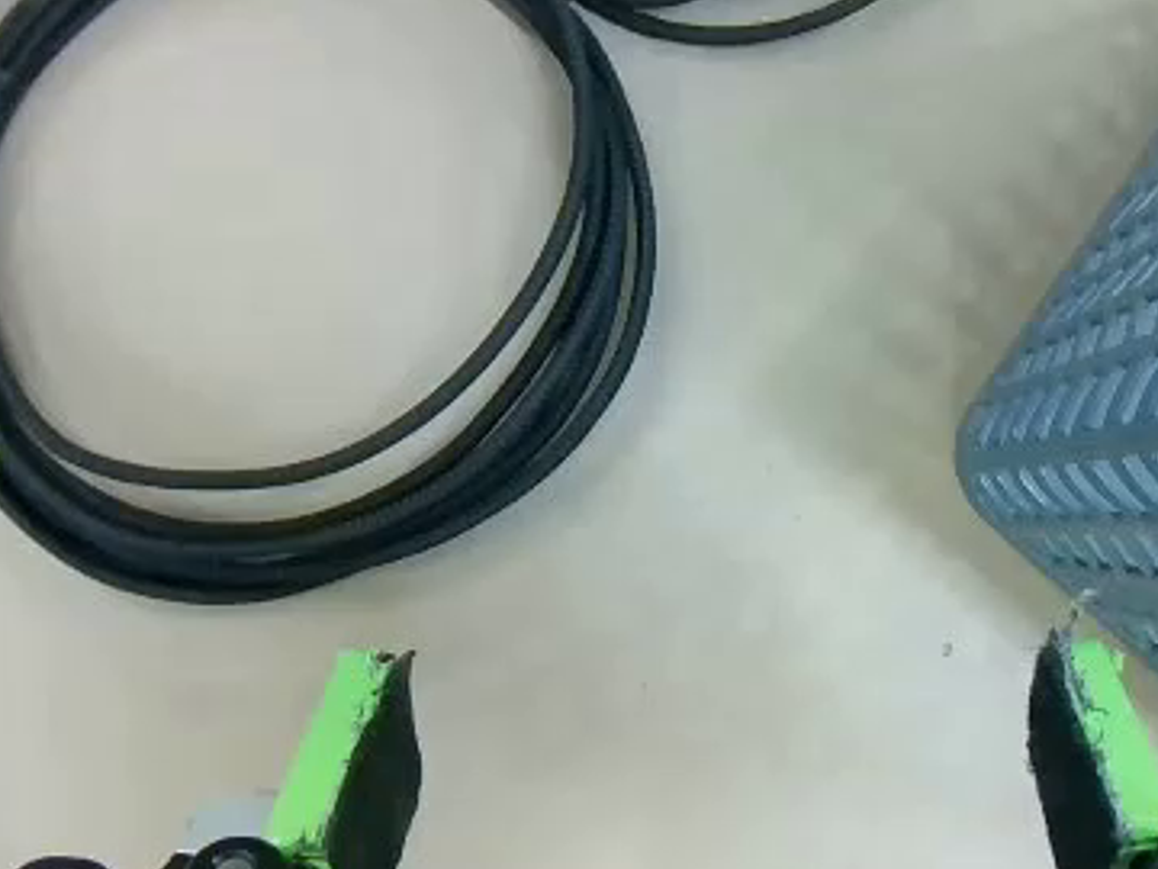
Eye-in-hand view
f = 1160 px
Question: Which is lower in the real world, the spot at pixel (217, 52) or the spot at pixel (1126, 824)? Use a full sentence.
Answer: Of the spot at pixel (217, 52) and the spot at pixel (1126, 824), the spot at pixel (217, 52) is lower.

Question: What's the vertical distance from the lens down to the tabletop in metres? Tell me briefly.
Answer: The lens's height over the tabletop is 0.25 meters.

